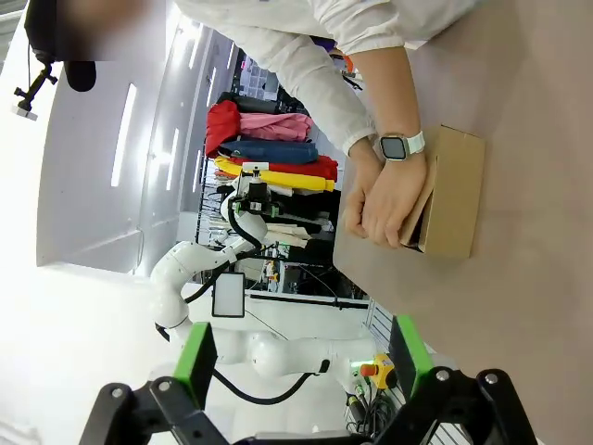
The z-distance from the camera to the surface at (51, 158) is 6.0 feet.
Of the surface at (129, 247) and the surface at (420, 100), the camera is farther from the surface at (129, 247).
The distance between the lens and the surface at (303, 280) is 11.7 feet.
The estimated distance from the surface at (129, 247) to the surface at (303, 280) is 7.1 feet.
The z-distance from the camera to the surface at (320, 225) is 7.2 feet.
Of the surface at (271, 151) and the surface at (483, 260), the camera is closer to the surface at (483, 260).
